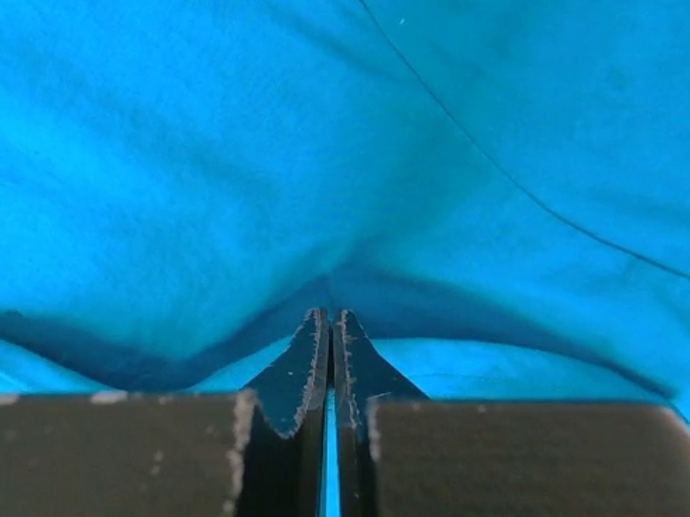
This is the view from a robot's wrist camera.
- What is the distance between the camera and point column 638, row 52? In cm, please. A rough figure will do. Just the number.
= 16
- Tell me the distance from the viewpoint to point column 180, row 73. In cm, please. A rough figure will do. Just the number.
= 16
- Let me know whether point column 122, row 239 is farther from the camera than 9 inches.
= No
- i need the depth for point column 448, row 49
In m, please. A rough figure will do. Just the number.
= 0.15
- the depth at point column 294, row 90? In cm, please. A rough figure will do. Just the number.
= 16
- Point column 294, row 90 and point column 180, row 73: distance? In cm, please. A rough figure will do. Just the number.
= 3
